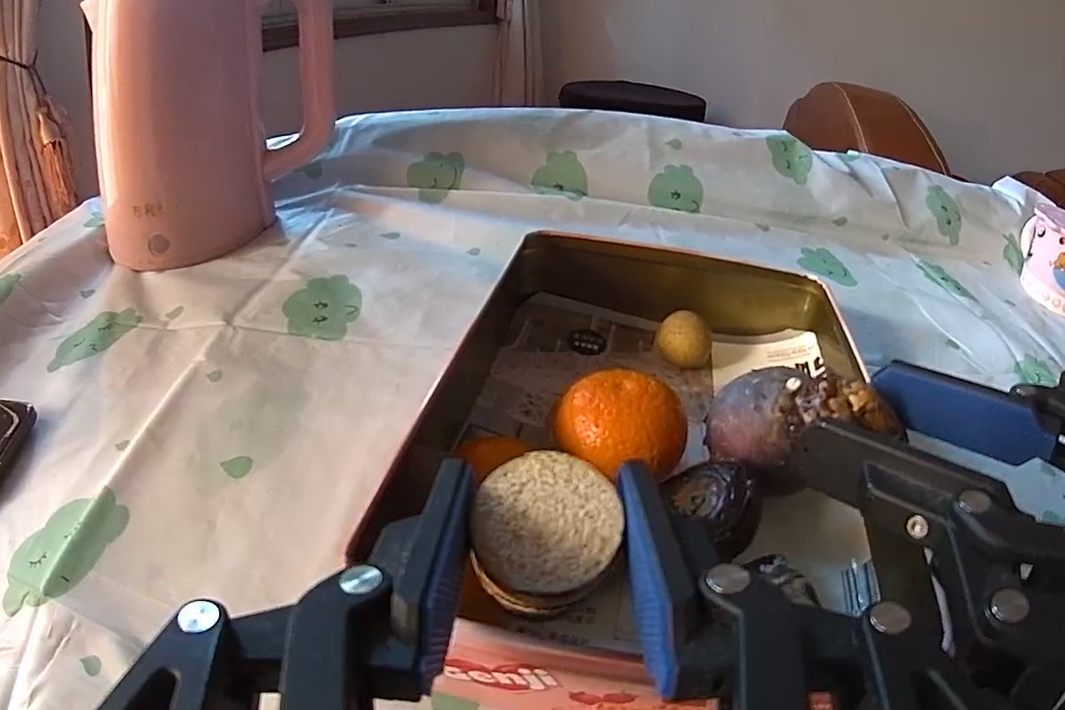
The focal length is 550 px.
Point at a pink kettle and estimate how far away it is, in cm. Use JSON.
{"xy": [201, 110], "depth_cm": 28.1}
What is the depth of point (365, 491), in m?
0.179
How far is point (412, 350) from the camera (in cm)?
25.1
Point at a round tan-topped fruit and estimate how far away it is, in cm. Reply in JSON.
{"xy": [547, 521], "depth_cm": 10.4}
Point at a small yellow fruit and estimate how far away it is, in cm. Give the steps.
Location: (683, 337)
Endpoints: (683, 309), (683, 369)
Size in the image = 369 - 309 = 60 px
Actual size ≈ 2.7 cm
Distance = focal length * actual size / size in the image = 550 * 2.7 / 60 = 24.8 cm
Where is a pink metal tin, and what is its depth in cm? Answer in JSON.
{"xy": [649, 262], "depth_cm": 25.7}
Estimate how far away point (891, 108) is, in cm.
120.7
